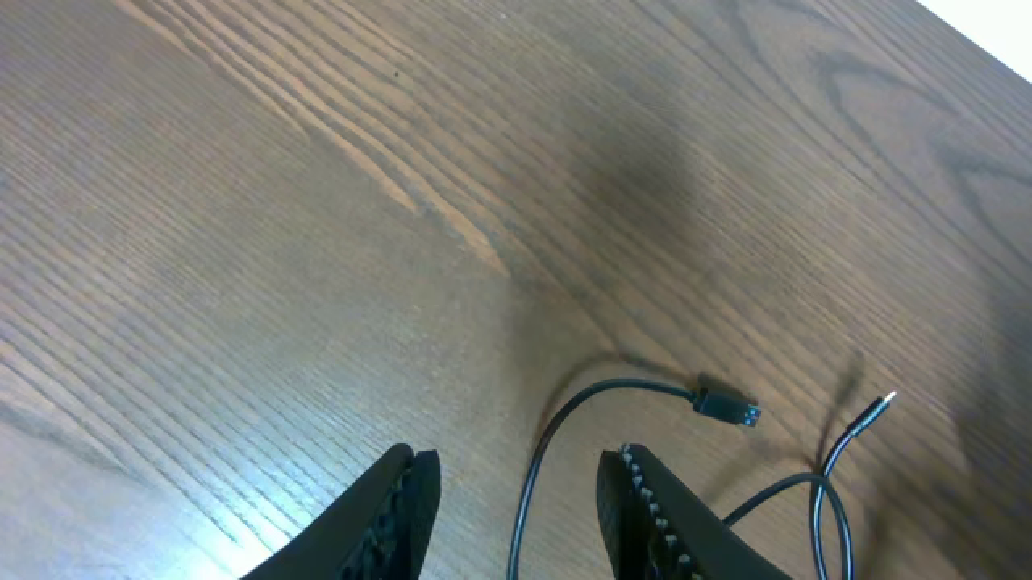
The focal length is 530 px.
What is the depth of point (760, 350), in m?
0.304
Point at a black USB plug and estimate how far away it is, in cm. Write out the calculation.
Location: (721, 403)
Edges: (698, 392), (759, 412)
Apparent size = √((759 − 698)² + (412 − 392)²) = 64 px
Actual size ≈ 3.7 cm
Distance from the camera = focal length × actual size / apparent size = 530 × 3.7 / 64 = 30.6 cm
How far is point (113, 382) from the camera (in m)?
0.247
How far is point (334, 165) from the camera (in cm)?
28.5
